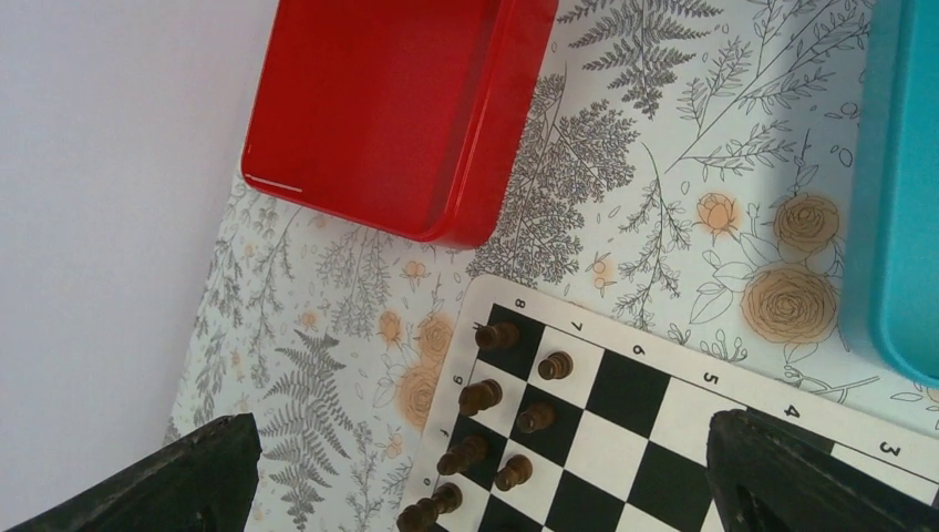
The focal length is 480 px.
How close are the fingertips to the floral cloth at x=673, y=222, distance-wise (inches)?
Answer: roughly 8.1 in
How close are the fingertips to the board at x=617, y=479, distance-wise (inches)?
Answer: roughly 8.0 in
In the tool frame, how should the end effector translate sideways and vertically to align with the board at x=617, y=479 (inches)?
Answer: right 3.0 in / down 5.8 in
